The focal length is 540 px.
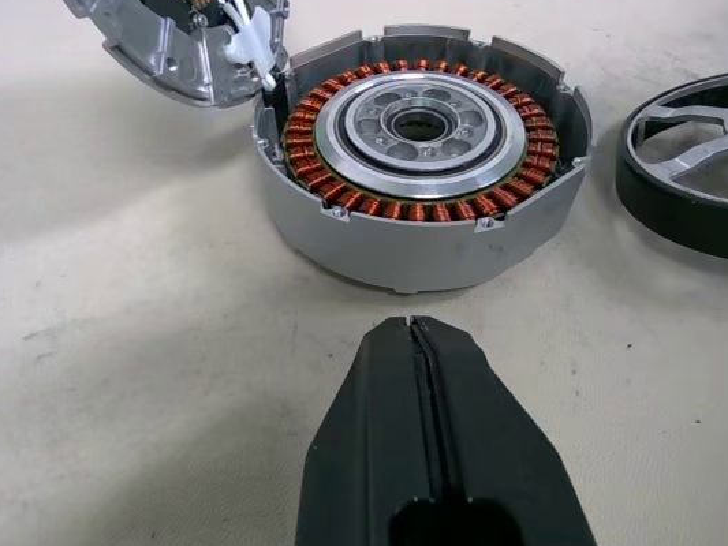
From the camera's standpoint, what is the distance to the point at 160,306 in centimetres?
14.0

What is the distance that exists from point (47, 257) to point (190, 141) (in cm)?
6.1

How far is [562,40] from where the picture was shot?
0.225 meters

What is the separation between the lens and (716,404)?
0.389 feet

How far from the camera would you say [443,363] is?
76mm

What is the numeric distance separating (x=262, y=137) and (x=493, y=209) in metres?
0.065

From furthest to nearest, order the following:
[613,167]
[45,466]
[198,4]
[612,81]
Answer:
1. [612,81]
2. [613,167]
3. [198,4]
4. [45,466]

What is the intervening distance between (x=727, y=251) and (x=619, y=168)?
0.133 feet

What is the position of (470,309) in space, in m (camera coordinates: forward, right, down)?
(0.138, 0.027, 0.009)

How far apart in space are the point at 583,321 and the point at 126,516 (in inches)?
4.46

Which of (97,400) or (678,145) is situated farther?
(678,145)

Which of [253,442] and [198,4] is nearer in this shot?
[253,442]

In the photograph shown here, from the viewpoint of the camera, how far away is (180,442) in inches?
4.55

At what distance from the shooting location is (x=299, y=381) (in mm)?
125

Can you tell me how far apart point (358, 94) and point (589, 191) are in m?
0.077

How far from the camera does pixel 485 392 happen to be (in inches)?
2.83

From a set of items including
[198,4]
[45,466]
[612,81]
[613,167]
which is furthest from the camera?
[612,81]

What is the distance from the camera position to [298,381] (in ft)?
0.409

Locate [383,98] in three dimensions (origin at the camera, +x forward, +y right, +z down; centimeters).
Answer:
(16.1, 0.6, -5.2)

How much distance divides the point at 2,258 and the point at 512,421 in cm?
15.1

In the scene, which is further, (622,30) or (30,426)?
(622,30)

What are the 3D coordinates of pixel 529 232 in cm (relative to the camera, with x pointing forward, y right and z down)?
(13.1, 4.0, -1.0)

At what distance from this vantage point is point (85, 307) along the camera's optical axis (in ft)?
0.462
